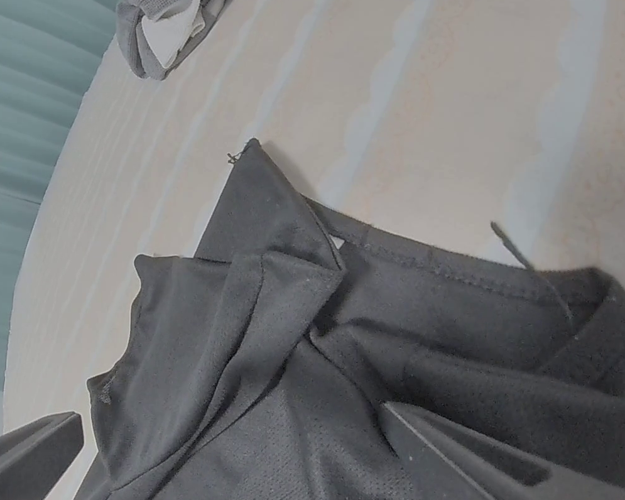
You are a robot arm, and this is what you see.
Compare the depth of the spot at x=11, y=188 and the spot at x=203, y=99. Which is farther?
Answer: the spot at x=11, y=188
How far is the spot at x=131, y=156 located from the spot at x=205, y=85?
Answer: ~15.3 centimeters
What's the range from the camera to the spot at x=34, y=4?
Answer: ~76.0 centimeters
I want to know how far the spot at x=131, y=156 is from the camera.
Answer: ~34.0 centimeters
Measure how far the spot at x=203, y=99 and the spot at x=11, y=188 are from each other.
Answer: ~151.1 centimeters
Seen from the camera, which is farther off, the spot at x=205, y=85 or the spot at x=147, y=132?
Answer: the spot at x=147, y=132
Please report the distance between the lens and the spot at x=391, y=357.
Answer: ~11.0 centimeters
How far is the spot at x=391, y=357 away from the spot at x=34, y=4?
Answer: ~159.6 centimeters
